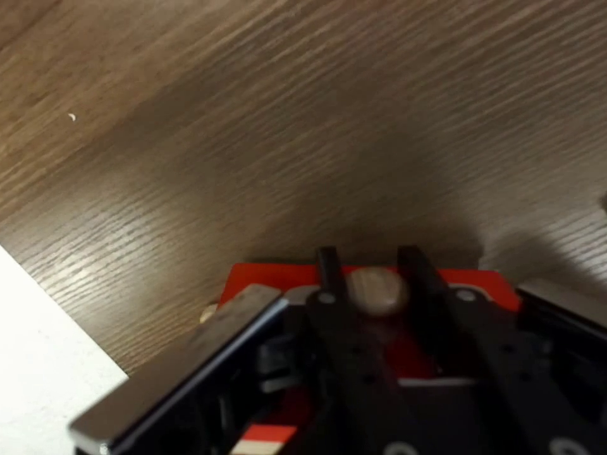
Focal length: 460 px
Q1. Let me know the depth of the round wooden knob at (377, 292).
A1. 13.7 centimeters

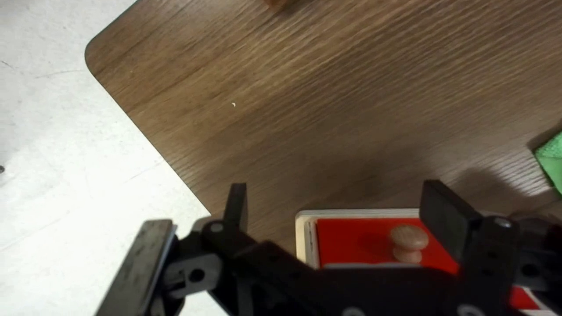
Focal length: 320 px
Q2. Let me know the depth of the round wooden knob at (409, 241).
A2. 20.0 centimeters

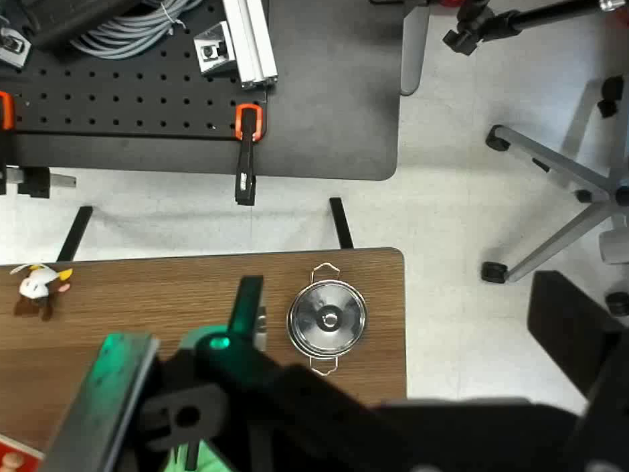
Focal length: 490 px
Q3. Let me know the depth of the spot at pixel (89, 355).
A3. 62.3 centimeters

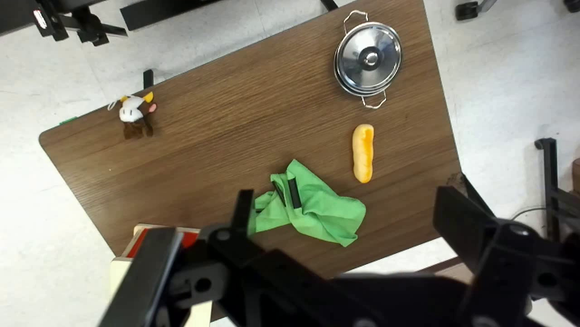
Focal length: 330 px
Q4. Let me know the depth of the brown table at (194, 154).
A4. 53.6 centimeters

